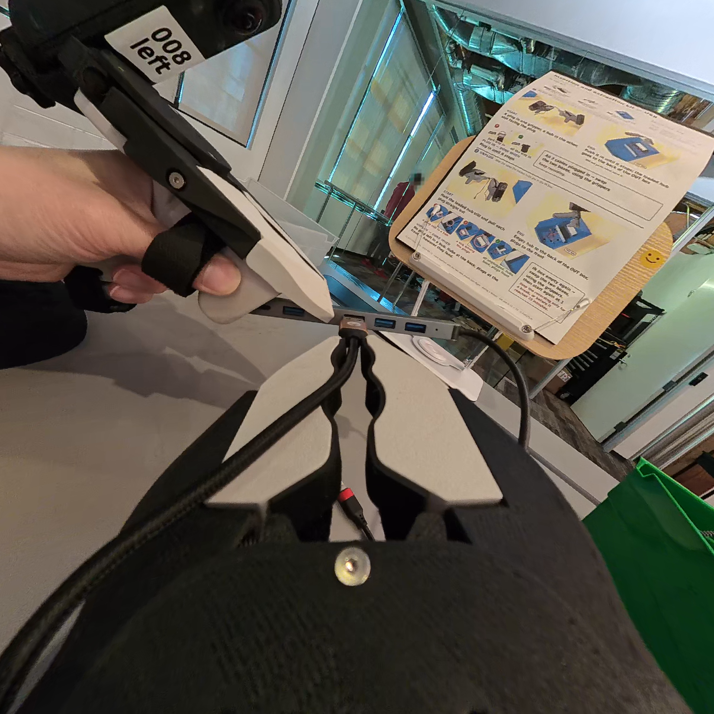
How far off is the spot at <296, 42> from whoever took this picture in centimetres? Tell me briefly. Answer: It's 267.5 cm away.
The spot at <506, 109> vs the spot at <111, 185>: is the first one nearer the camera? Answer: No.
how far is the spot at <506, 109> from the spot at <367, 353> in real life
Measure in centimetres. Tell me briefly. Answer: Just about 56.8 cm.
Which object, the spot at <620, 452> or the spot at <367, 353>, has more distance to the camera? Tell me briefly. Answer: The spot at <620, 452>.
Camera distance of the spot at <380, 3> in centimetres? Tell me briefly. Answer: Around 268.6 cm.
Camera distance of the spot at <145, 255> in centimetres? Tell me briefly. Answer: 13.7 cm or so.
